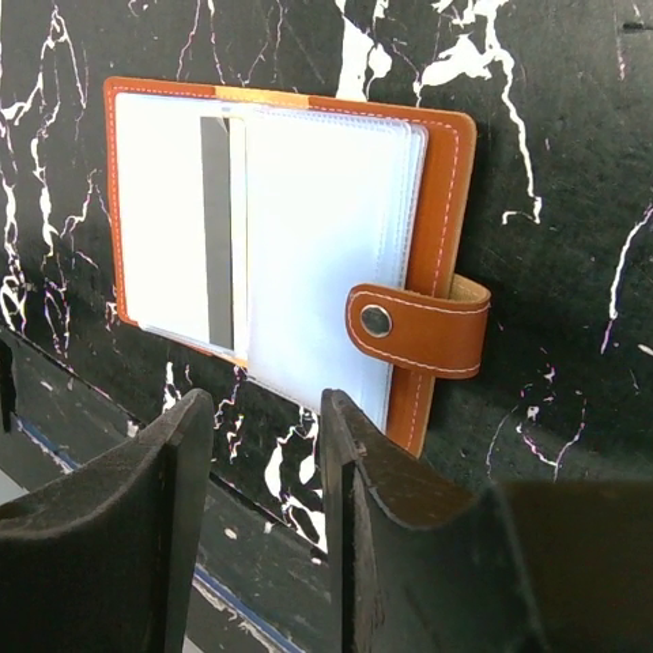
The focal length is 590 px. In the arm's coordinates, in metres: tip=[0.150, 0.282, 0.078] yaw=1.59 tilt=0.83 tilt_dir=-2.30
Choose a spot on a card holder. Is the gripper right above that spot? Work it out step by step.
Card holder: pixel (442, 177)
Spot straight below the gripper: (353, 352)
Offset right in the image: about 0.024 m
Offset up in the image: about 0.054 m
Image right, in the arm's axes = (cos(yaw), sin(yaw)) = (cos(1.59), sin(1.59)) = (-0.019, 1.000)
Image up, in the arm's axes = (-sin(yaw), cos(yaw)) = (-1.000, -0.019)
Move = offset right * image right + offset up * image up = 0.024 * (-0.019, 1.000) + 0.054 * (-1.000, -0.019) = (-0.054, 0.023) m
New position = tip + move = (0.150, 0.282) + (-0.054, 0.023) = (0.096, 0.305) m
Length of the move = sqrt((-0.054)^2 + 0.023^2) = 0.059 m
Lined up (within 0.02 m)? 0.059 >= 0.02, so no
